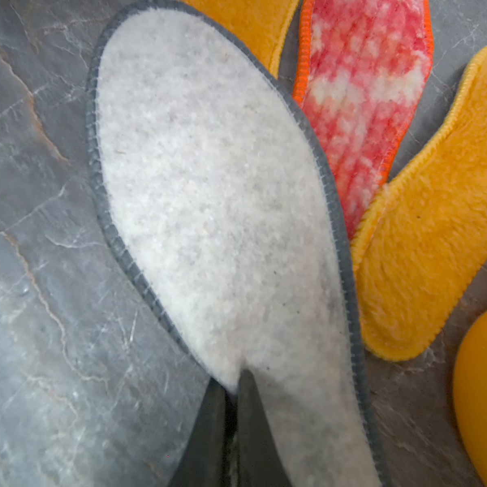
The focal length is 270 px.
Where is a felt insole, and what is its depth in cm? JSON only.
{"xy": [217, 198], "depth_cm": 9.5}
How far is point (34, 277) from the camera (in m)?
0.099
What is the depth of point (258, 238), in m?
0.095
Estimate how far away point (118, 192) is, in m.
0.091
